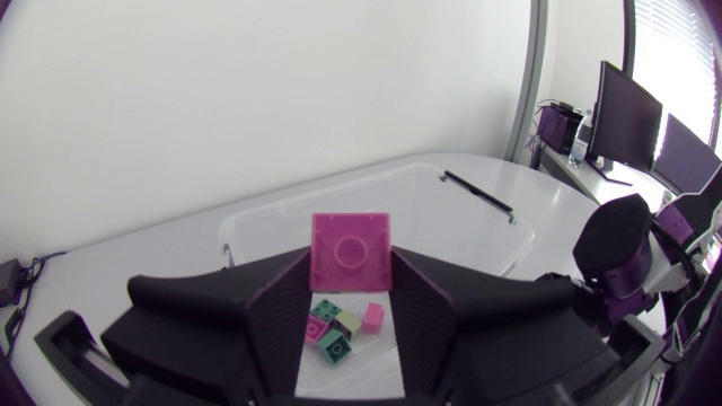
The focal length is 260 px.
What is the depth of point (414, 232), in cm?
37.8
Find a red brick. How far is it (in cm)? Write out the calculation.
Position in the image: (351, 250)
Edges: (350, 213), (350, 291)
Size in pixels = 291 − 213 = 78 px
Real size ≈ 3.1 cm
Distance = focal length × real size / size in pixels = 260 × 3.1 / 78 = 10.3 cm
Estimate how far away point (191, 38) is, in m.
0.349
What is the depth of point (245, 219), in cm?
23.2
